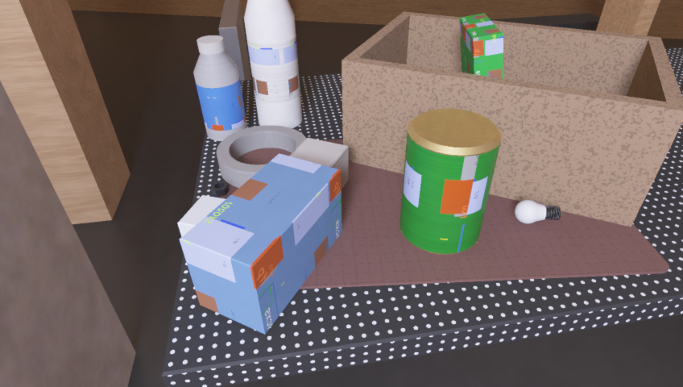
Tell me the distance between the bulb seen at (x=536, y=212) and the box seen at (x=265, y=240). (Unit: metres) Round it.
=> 0.26 m
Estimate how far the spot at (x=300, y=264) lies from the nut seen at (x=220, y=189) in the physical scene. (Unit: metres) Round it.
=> 0.16 m
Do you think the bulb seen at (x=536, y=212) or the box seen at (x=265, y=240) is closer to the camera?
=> The box
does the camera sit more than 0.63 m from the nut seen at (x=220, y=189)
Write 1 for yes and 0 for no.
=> 0
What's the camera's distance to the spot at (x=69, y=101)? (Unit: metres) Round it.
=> 1.30 m
